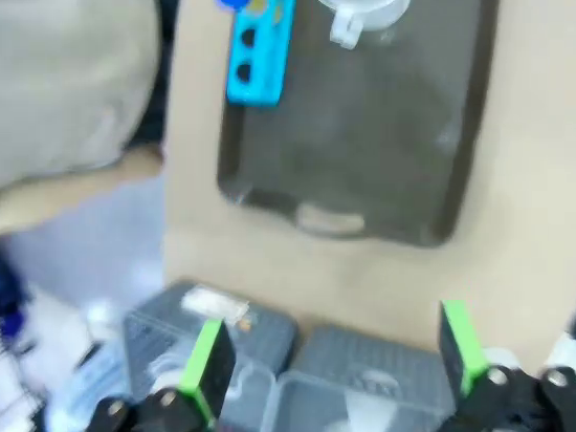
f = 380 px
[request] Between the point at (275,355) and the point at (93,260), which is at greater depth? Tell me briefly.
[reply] The farther one is the point at (93,260).
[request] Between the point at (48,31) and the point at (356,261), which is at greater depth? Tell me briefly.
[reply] The farther one is the point at (356,261).
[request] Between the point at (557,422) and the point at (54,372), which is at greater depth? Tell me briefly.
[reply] The farther one is the point at (54,372).
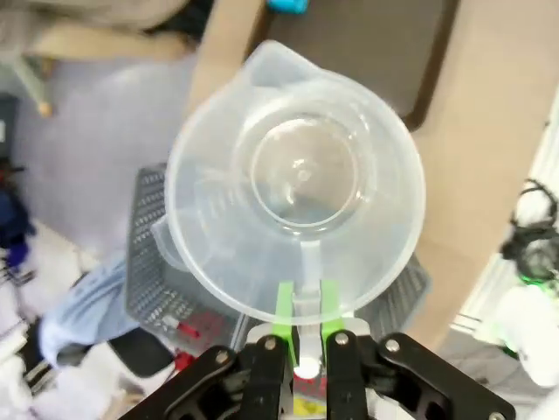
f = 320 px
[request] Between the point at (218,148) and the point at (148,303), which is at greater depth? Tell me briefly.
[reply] The farther one is the point at (148,303).
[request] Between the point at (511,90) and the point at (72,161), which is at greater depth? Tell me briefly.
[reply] The farther one is the point at (72,161).
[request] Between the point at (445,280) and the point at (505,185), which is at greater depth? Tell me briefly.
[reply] The farther one is the point at (445,280).
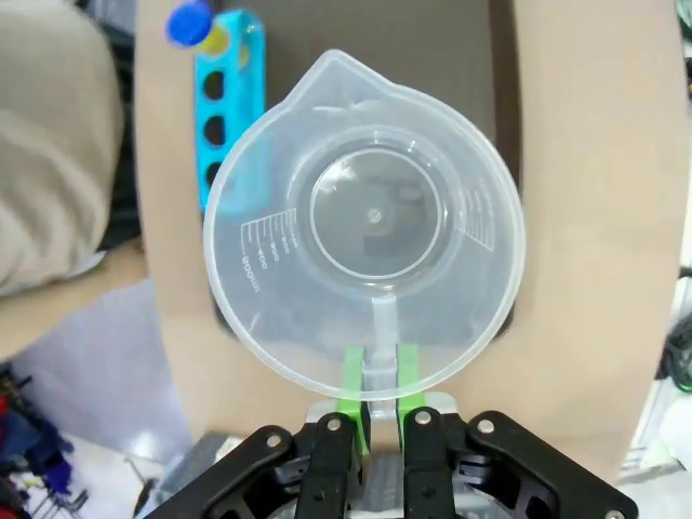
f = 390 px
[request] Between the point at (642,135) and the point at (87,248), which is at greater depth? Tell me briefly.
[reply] The farther one is the point at (87,248).
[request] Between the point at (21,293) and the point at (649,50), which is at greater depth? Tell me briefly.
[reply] The farther one is the point at (21,293).
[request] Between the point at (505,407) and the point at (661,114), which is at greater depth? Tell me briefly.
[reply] The farther one is the point at (505,407).
